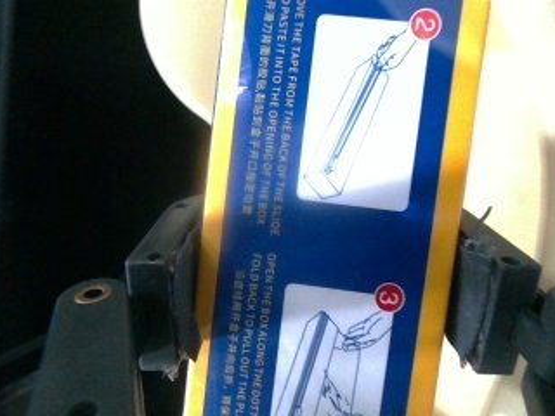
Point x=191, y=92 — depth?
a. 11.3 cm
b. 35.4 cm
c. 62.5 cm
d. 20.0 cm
d

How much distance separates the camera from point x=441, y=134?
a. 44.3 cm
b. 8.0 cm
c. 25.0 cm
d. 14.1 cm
b

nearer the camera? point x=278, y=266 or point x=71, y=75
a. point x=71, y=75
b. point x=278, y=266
b

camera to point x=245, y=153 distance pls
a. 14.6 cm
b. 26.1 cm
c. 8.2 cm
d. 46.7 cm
c

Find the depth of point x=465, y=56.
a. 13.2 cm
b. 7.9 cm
b

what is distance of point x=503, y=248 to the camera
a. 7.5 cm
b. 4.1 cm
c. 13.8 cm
a

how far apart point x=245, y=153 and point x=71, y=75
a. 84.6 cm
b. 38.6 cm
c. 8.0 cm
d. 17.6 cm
a

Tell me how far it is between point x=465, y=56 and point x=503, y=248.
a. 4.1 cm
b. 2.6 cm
a

